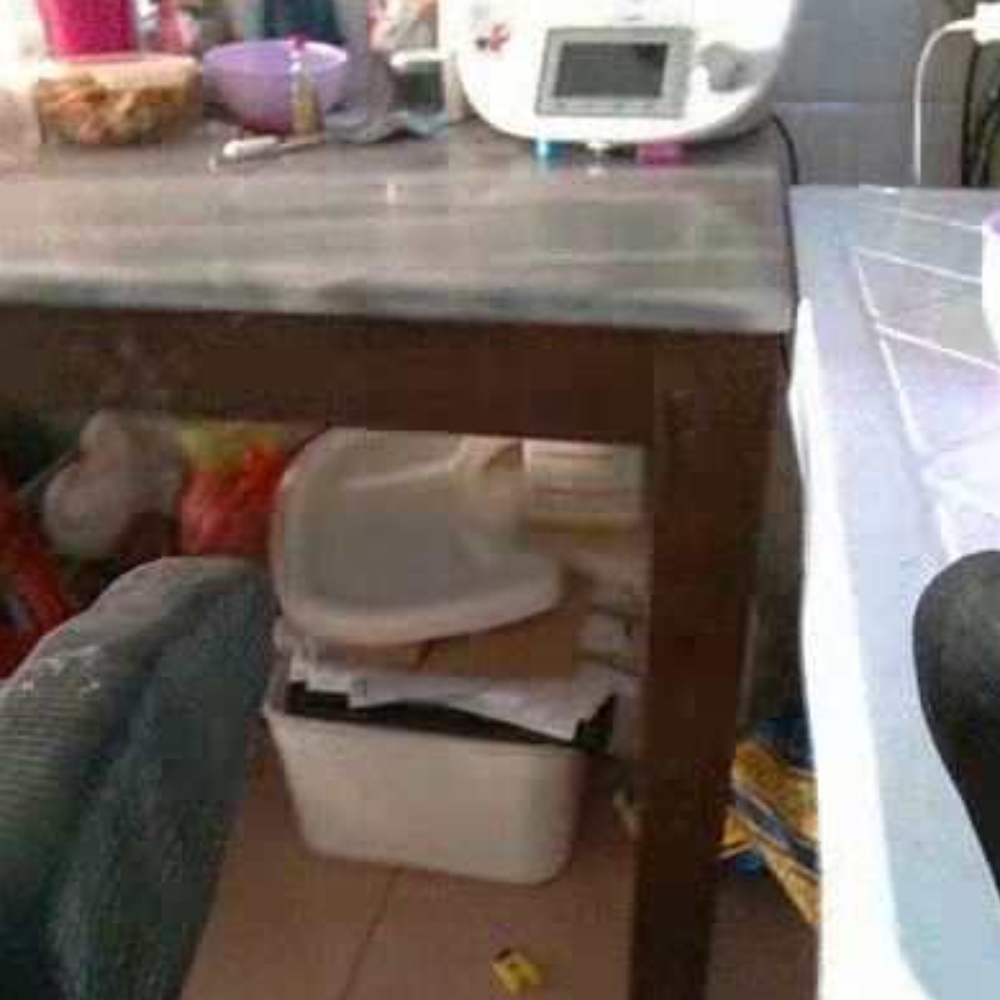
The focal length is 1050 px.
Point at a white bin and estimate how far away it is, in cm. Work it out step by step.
Location: (470, 808)
Edge pixels: (283, 762), (575, 829)
Span in the image = √((575 - 283)² + (829 - 762)²) = 300 px
Physical span ≈ 30.3 cm
Depth = focal length × physical span / span in the image = 1050 × 30.3 / 300 = 106.0 cm
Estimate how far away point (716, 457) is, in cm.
57.2
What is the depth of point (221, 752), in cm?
8.7
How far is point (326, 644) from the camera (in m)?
1.019
